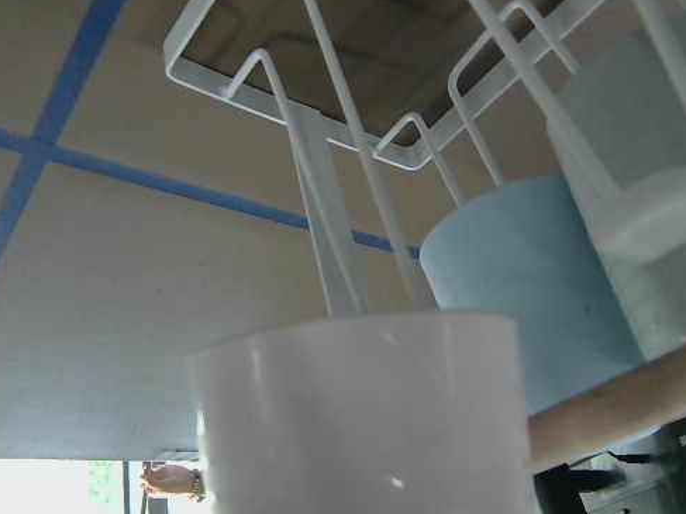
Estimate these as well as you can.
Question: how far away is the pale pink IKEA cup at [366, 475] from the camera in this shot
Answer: 9.8 cm

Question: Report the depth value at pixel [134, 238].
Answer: 33.8 cm

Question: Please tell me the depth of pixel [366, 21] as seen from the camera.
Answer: 25.2 cm

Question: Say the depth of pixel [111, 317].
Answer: 40.0 cm

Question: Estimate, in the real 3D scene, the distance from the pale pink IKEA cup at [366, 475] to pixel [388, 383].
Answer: 1.4 cm

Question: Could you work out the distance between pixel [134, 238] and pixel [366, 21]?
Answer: 16.7 cm

